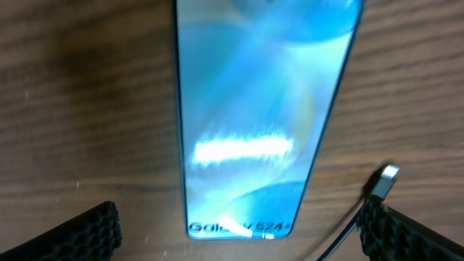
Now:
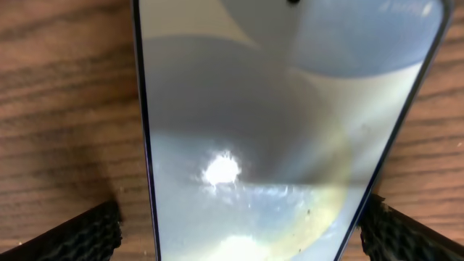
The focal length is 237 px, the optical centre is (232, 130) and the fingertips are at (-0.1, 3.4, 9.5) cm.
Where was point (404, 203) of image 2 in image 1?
[347, 145]
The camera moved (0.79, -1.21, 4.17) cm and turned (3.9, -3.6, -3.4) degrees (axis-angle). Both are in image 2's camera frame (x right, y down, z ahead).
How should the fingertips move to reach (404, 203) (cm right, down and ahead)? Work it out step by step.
In image 1: (347, 145)
Lens distortion: small
With the camera's turn undone = (347, 145) rotated by (-3.9, 3.6, 3.4) degrees = (365, 170)
Disparity in x = 365 - 404 = -39 px
Pixels from centre = 365 - 232 = 133 px
Depth = (focal length * move right - pixels from centre * move ahead) / disparity = (237 * 0.79 - 133 * 4.17) / (-39) = (187.23 - 554.61) / (-39) = -367.38 / (-39) = 9.4 cm
Right of the camera = (x - centre x) * depth / focal length = (404 - 232) * 9.4 / 237 = 6.8 cm
Down from the camera = (y - centre y) * depth / focal length = (203 - 130) * 9.4 / 237 = 2.9 cm
Offset = (right, down, depth) - fingertips = (6.8, 2.9, 9.4) - (-0.1, 3.4, 9.5) = (6.9, -0.5, -0.1) cm
Between the fingers? no
